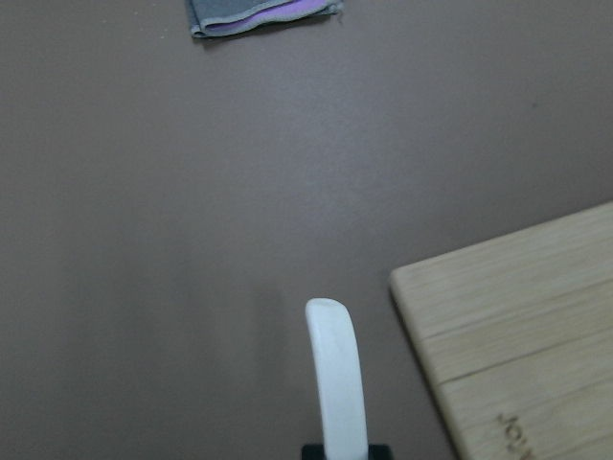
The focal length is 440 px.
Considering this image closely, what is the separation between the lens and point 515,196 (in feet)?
0.912

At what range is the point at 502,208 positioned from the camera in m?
0.275

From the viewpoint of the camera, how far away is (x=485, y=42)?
13.13 inches

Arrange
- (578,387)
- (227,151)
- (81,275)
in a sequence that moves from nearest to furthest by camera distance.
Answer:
1. (578,387)
2. (81,275)
3. (227,151)

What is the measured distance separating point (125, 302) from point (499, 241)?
220mm

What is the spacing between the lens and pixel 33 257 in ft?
0.925

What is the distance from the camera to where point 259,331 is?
0.253m

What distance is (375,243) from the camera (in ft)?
0.889

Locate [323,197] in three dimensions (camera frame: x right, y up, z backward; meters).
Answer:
(0.010, 0.020, -0.287)

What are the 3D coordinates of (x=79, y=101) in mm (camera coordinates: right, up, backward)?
(-173, 96, -334)

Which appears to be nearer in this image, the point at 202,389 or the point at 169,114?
the point at 202,389

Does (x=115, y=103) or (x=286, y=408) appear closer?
(x=286, y=408)

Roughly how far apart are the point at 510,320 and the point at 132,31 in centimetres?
35.1

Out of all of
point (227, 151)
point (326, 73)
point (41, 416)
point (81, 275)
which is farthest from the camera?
point (326, 73)

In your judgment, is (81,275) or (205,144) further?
(205,144)

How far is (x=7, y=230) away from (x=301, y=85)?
224mm

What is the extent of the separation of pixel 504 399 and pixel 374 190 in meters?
0.140

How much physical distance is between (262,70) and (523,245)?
22.0 cm

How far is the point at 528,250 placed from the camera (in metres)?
0.245

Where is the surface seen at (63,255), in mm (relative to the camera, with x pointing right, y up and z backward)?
(-155, -17, -281)

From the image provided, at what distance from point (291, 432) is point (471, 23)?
31.8 cm

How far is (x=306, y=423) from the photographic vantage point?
0.759ft

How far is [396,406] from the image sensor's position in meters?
0.231
